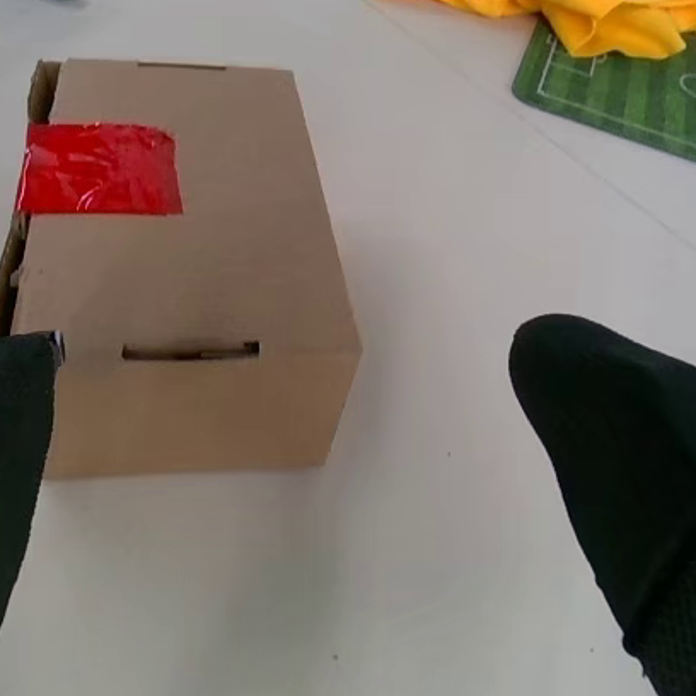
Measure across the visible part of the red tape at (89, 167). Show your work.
True size ≈ 4.4 cm
Opposite edges: (23, 167), (175, 169)
Size in pixels = √((175 - 23)² + (169 - 167)²) = 152 px
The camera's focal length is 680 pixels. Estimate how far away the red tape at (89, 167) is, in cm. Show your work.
Distance from the camera = focal length × true size / size in pixels = 680 × 4.4 / 152 = 19.7 cm
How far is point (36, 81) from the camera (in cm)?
24.0
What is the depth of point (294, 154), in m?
0.22
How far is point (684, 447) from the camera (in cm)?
6.4
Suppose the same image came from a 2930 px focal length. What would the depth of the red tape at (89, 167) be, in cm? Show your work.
Distance from the camera = focal length × true size / size in pixels = 2930 × 4.4 / 152 = 84.8 cm
